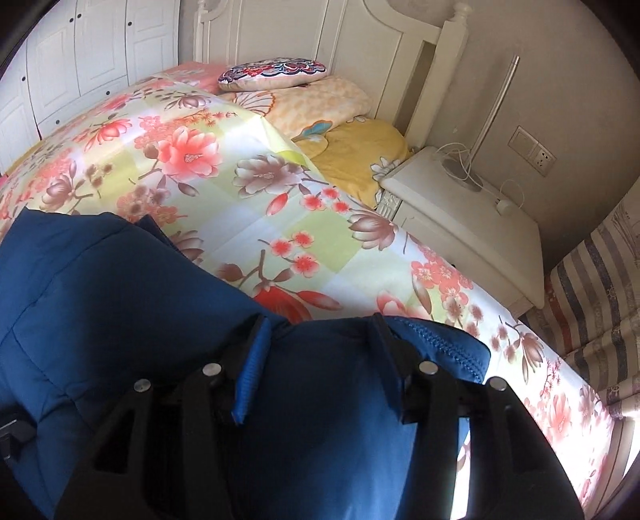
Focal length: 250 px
[request] Which one is farther, camera-wise: the point at [476, 220] or the point at [229, 296]?
[reply] point at [476, 220]
[request] The white nightstand vs the point at [391, 106]: is the first one farther from the camera? (Y/N)
Answer 'none' if you can't see it.
[reply] N.
[request] From this vantage point, how far off is the point at [517, 267] in inches? Digits only.
[reply] 18.2
